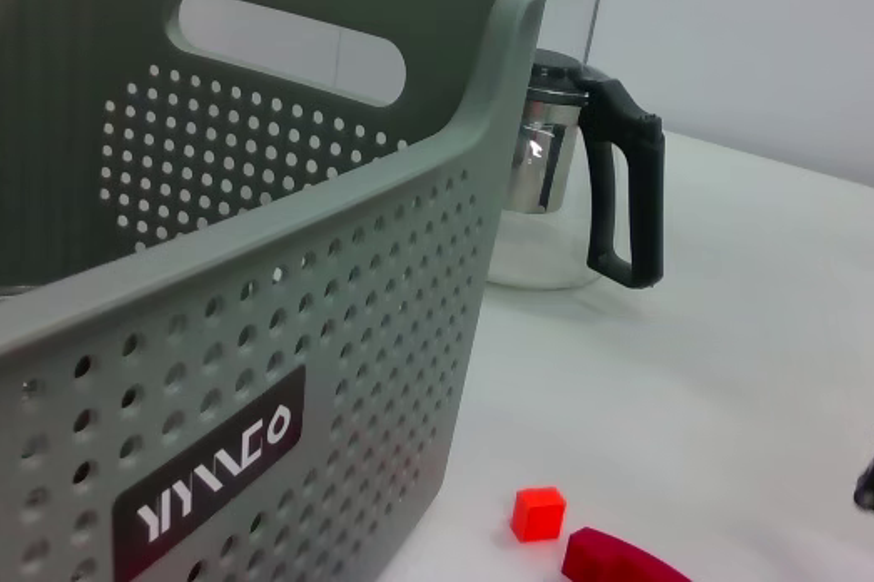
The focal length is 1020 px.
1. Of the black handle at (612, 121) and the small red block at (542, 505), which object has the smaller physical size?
The small red block
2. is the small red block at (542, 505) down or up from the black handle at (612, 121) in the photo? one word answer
Down
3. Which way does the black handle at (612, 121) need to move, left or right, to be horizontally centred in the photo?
Left
